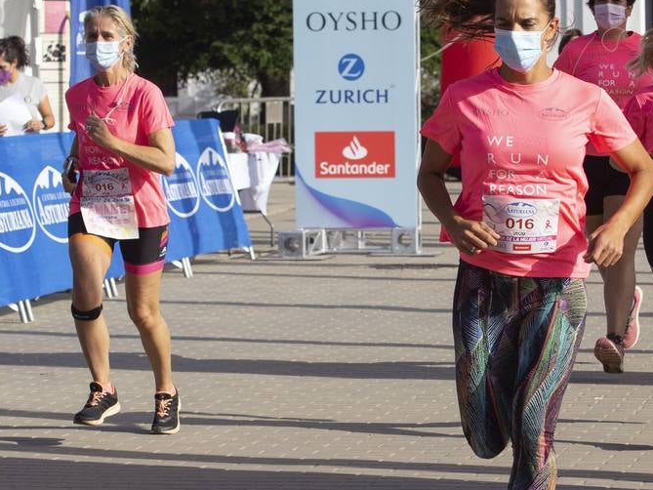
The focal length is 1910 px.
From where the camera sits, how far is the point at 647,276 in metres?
14.9

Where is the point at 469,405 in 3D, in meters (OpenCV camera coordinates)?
(0.42, 0.47, 5.61)

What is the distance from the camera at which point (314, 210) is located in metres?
16.7

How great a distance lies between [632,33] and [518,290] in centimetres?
462

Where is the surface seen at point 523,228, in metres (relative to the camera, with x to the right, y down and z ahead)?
(0.58, -0.05, 5.57)

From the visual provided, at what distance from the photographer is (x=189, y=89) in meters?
38.0

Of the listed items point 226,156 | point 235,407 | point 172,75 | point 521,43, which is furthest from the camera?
point 172,75

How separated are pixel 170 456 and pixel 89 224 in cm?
114

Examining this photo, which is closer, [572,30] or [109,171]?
[109,171]

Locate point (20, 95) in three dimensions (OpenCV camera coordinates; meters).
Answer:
(-2.33, -1.14, 14.55)

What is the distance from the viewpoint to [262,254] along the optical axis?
57.0 ft

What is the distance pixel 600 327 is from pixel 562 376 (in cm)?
661

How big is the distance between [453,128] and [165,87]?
98.9 ft

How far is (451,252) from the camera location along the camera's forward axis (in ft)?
55.7

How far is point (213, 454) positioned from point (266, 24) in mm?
22775

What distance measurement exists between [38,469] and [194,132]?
26.1 ft

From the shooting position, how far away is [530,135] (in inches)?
220

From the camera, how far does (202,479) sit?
775 cm

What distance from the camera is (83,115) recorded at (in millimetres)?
8592

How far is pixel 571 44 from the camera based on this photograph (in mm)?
10007

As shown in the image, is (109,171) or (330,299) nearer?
(109,171)

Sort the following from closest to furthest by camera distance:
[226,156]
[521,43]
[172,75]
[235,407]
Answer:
[521,43] < [235,407] < [226,156] < [172,75]
